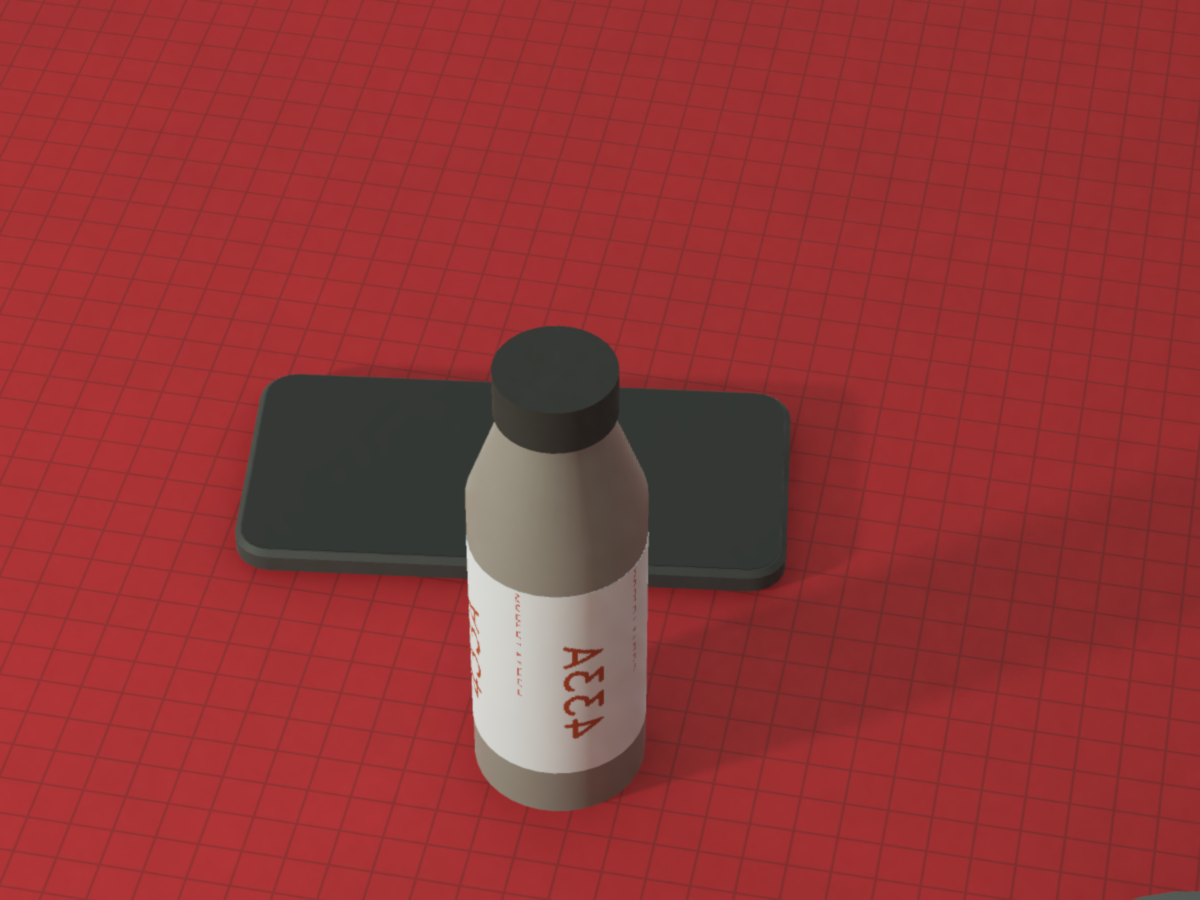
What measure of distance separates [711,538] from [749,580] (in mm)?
17

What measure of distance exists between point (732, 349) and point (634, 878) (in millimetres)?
198

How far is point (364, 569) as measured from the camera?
94.0 cm

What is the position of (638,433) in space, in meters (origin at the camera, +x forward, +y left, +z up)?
(0.971, -0.011, 0.005)

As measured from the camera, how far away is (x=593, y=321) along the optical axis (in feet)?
3.33

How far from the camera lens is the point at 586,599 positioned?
830 millimetres

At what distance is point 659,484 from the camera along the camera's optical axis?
956 mm

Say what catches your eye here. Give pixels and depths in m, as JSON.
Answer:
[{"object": "phone", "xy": [421, 445], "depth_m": 0.967}]

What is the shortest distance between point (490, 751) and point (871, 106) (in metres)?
0.30

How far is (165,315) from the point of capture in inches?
40.10

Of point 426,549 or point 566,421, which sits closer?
point 566,421

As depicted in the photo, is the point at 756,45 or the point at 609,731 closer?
the point at 609,731

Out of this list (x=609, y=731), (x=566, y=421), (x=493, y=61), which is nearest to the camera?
(x=566, y=421)

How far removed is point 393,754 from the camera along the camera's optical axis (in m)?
0.90

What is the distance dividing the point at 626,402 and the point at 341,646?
115 mm

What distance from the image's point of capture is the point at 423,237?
104.3cm

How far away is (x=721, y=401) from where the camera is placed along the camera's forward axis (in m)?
0.98

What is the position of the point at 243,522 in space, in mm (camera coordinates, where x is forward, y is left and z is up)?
(946, 98, -20)
